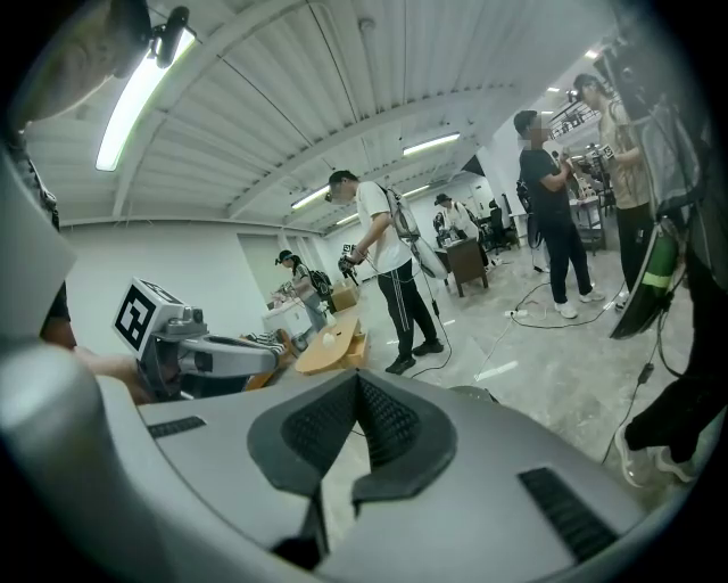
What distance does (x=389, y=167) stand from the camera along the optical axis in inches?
141.41

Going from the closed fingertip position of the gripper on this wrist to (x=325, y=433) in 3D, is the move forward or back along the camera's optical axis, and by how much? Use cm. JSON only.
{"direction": "back", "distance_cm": 3.6}

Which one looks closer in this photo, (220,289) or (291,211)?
(220,289)

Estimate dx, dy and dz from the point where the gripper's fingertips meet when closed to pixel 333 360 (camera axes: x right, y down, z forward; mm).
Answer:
(-192, 522, 1149)

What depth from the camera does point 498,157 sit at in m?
2.760

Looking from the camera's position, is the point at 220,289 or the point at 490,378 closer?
the point at 490,378

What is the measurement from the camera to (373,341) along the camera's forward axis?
228.0 cm

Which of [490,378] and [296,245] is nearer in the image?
[490,378]

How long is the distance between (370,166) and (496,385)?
13.942ft

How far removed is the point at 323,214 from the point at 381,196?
4218mm

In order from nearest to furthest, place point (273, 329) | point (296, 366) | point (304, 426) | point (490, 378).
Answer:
point (304, 426) < point (490, 378) < point (296, 366) < point (273, 329)

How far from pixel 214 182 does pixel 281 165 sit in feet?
3.438

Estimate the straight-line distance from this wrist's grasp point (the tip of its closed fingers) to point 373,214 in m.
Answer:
1.016

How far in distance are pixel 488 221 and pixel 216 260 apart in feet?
19.195

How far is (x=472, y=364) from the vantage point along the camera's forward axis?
1.144 m

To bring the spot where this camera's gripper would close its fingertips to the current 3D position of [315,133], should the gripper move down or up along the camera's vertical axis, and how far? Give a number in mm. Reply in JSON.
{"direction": "up", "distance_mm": 2142}

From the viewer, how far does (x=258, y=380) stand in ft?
6.011

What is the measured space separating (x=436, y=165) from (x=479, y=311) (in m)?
4.625

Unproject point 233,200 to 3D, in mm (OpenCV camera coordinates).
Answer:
(-2239, -1503, 2486)

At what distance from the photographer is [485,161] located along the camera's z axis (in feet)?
10.718

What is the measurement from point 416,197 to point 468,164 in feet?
6.692

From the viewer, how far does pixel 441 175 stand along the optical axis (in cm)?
461.2

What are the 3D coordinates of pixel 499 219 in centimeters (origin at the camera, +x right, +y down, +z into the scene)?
(330.8, -156.5, 326.7)

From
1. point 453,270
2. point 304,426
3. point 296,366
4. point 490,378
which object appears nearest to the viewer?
point 304,426

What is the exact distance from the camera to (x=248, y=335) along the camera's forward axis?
243.9 centimetres

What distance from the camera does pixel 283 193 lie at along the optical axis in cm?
312.4

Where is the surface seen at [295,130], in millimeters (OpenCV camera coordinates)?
(-820, -1970, 1674)
